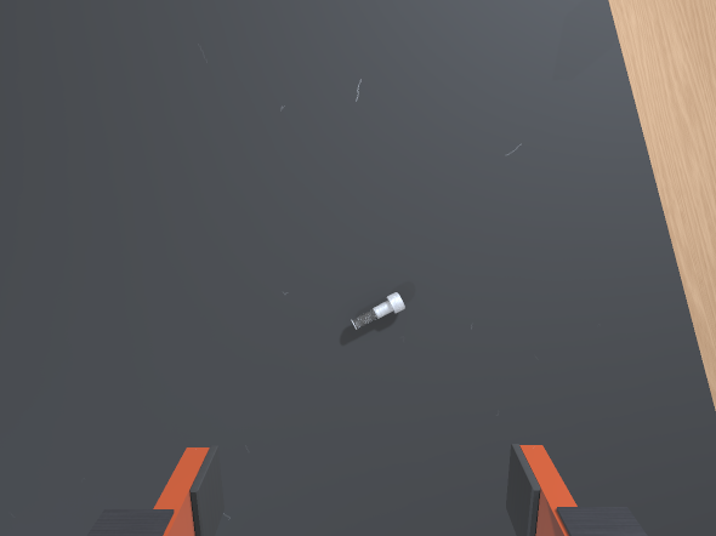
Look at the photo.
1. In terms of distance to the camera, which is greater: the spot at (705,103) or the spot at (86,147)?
the spot at (705,103)
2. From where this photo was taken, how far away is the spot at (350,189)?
33.8 centimeters
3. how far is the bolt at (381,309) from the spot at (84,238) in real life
19.6 centimeters
